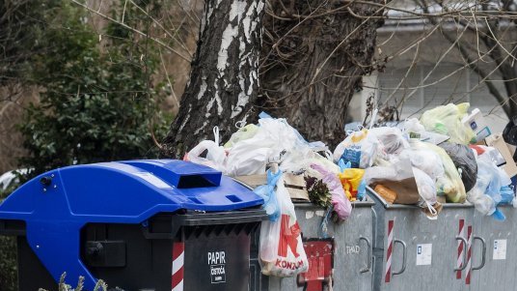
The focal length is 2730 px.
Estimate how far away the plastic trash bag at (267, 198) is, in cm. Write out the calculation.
Edges: (270, 169), (268, 220)
Real size ≈ 29.9 cm
Size in the image = sqrt((270 - 268)^2 + (220 - 169)^2) = 51 px
Distance = focal length * real size / size in the image = 2730 * 29.9 / 51 = 1600.5 cm
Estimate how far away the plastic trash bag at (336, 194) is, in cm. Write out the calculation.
Edges: (314, 162), (346, 219)
Real size ≈ 40.4 cm
Size in the image = sqrt((346 - 314)^2 + (219 - 162)^2) = 65 px
Distance = focal length * real size / size in the image = 2730 * 40.4 / 65 = 1696.8 cm
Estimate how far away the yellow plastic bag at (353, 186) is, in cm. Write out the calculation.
Edges: (351, 167), (351, 201)
Real size ≈ 21.8 cm
Size in the image = 201 - 167 = 34 px
Distance = focal length * real size / size in the image = 2730 * 21.8 / 34 = 1750.4 cm
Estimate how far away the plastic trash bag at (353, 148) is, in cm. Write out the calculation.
Edges: (334, 151), (378, 151)
Real size ≈ 29.5 cm
Size in the image = 378 - 334 = 44 px
Distance = focal length * real size / size in the image = 2730 * 29.5 / 44 = 1830.3 cm
